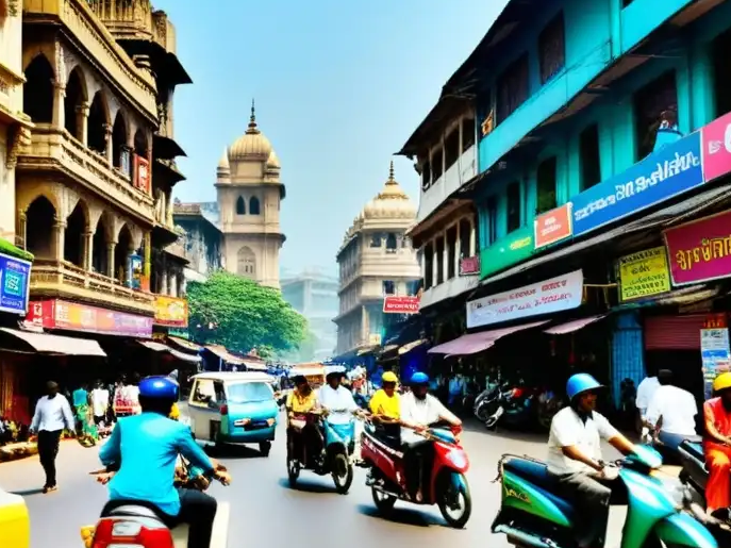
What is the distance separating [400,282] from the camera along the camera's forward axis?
7583cm

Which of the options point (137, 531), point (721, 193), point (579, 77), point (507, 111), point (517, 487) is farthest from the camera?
point (507, 111)

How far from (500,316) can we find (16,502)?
19.7 meters

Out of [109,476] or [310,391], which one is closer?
[109,476]

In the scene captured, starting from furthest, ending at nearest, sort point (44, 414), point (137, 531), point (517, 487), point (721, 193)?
point (721, 193)
point (44, 414)
point (517, 487)
point (137, 531)

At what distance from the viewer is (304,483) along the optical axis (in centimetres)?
1053

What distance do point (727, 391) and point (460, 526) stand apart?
279cm

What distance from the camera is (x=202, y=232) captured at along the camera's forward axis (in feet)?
200

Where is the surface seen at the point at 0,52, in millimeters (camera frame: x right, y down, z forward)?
(-8315, -5025, 16714)

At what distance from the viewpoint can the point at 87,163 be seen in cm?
2187

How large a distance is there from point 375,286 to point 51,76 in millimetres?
57163

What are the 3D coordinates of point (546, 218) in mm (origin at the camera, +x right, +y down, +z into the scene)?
(4648, -1398, 19387)

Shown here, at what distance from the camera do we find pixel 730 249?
41.7ft

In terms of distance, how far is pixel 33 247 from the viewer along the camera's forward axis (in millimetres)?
21417

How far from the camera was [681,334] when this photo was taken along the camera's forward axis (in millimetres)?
14737

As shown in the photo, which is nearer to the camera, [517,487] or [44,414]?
[517,487]

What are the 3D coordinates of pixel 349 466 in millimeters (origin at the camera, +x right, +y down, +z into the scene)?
(-213, 2570, 9657)

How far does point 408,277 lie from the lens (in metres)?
75.6

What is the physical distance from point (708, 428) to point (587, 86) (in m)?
11.9

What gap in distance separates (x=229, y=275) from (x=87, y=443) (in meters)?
45.6

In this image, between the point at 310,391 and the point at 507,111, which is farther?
the point at 507,111

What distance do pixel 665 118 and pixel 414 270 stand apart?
60357mm

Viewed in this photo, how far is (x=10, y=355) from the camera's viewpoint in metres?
17.0
